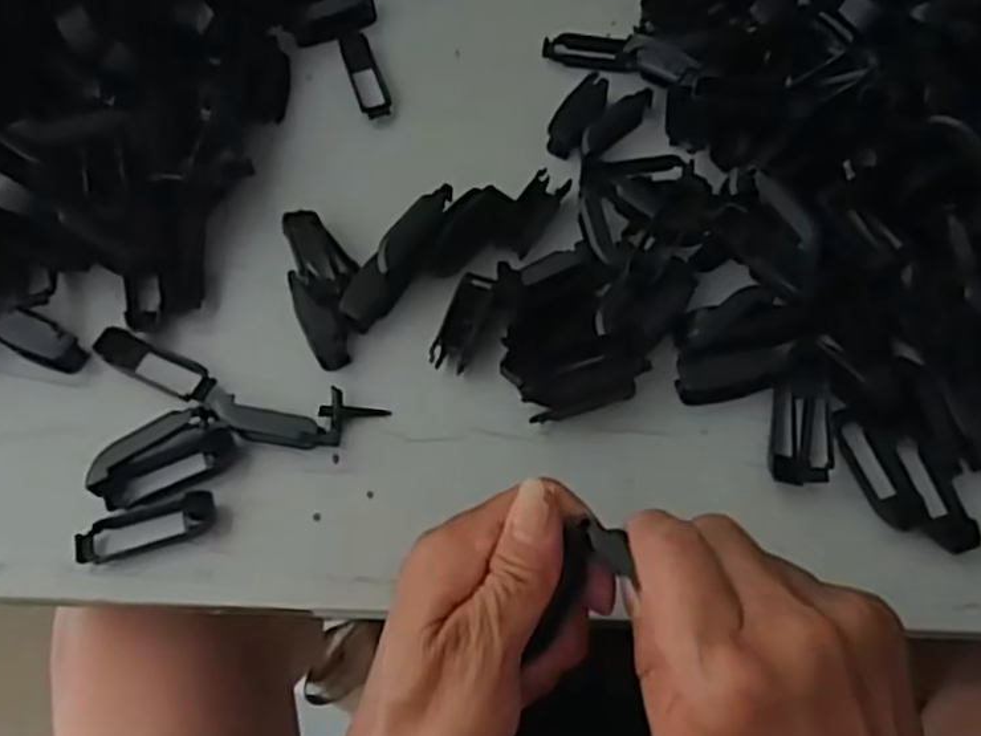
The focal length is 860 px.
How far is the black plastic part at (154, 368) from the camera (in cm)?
38.4
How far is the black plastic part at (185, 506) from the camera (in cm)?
35.2
